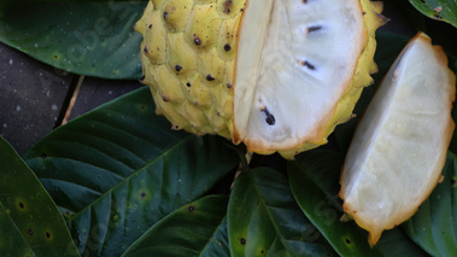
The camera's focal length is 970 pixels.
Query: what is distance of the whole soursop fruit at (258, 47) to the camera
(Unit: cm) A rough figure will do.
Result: Roughly 41 centimetres.
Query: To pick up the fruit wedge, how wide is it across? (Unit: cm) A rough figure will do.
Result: I'd estimate 4 centimetres.
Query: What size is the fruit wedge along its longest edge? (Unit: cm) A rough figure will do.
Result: I'd put the fruit wedge at 9 centimetres.
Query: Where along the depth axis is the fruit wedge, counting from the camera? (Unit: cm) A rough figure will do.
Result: That's 44 centimetres.
